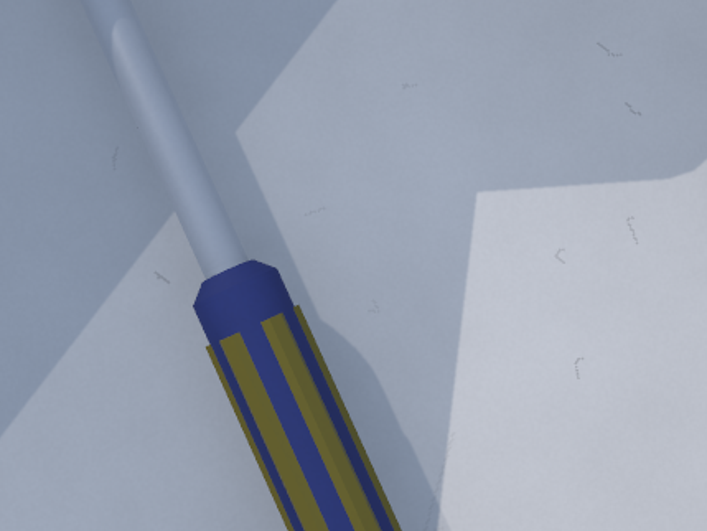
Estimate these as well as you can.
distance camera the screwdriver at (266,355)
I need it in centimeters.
11.9 cm
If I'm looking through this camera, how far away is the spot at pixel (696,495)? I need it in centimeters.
14.9 cm
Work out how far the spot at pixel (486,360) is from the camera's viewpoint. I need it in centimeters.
14.3 cm
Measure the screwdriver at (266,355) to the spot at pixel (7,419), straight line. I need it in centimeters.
4.8 cm
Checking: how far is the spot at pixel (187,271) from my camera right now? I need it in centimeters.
13.4 cm
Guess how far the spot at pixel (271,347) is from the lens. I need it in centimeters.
11.9 cm
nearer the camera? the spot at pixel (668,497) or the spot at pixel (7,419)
The spot at pixel (7,419)
